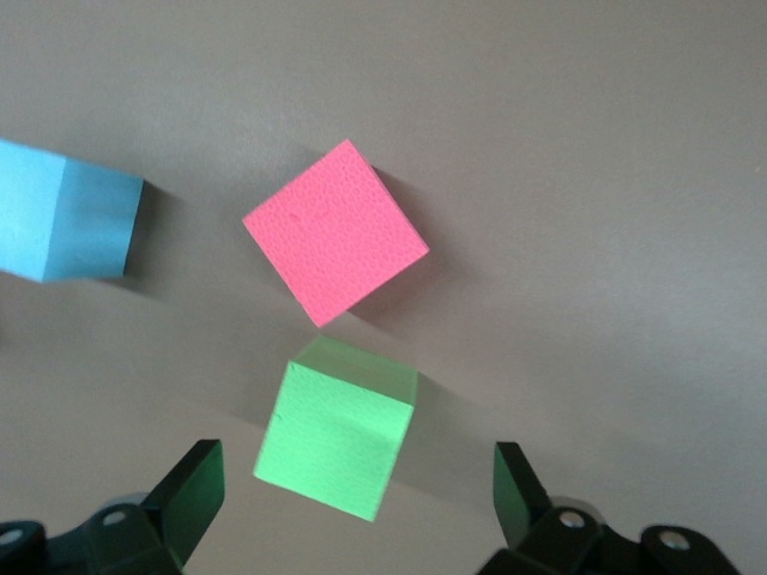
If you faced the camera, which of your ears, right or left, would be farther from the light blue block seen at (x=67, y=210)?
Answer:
Left
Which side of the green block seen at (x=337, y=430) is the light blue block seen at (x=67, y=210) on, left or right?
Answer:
Left
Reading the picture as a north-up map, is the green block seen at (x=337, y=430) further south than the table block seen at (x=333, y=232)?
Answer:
Yes
